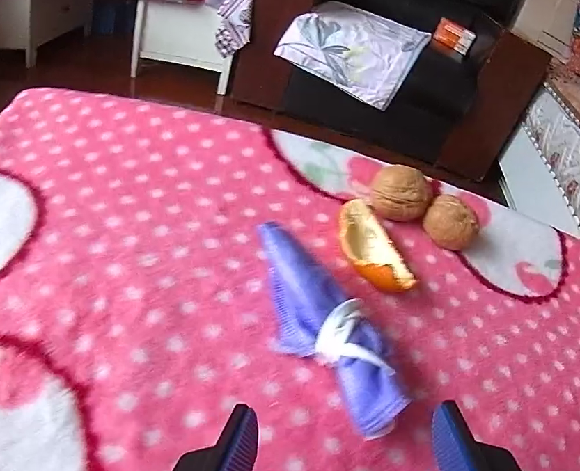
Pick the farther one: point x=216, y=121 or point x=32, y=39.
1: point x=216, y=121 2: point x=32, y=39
2

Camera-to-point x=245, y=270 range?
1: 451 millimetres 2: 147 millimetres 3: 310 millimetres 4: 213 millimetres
4

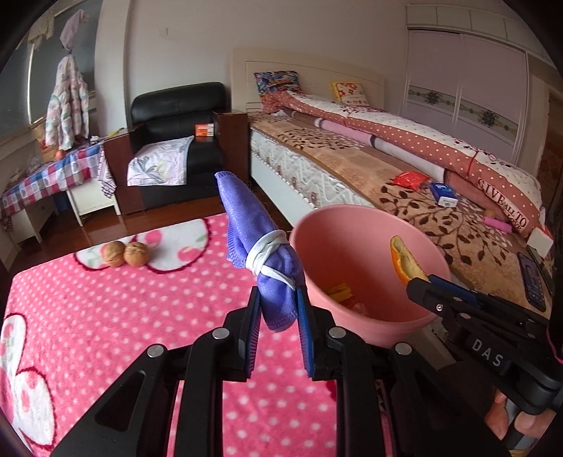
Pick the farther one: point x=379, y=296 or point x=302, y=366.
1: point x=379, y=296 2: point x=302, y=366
1

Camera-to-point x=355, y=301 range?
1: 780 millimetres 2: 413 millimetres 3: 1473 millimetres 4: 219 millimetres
2

